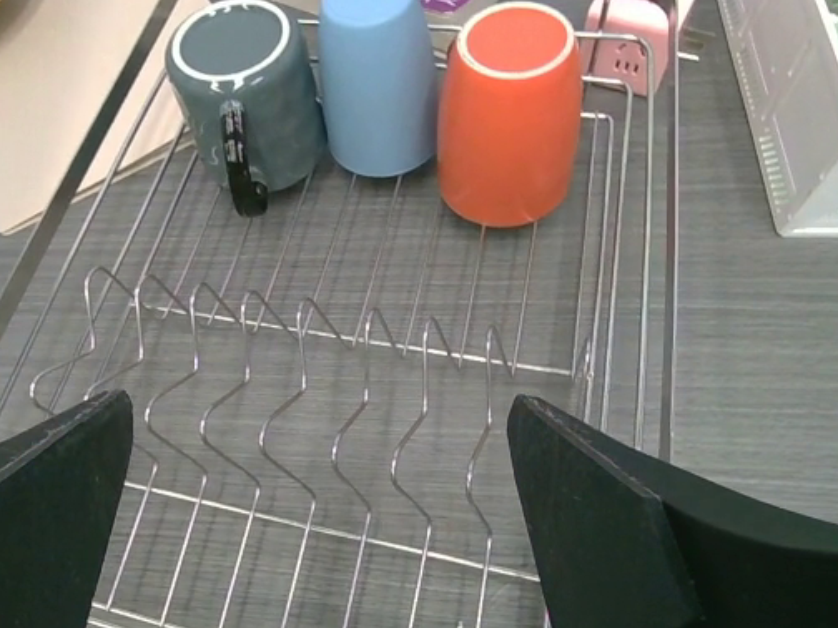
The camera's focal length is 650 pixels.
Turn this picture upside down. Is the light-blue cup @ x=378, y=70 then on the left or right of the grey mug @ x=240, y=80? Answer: left
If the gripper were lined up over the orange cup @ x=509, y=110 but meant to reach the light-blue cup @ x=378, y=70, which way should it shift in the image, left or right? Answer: left
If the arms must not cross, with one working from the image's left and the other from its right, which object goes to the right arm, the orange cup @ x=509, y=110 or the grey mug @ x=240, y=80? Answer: the orange cup
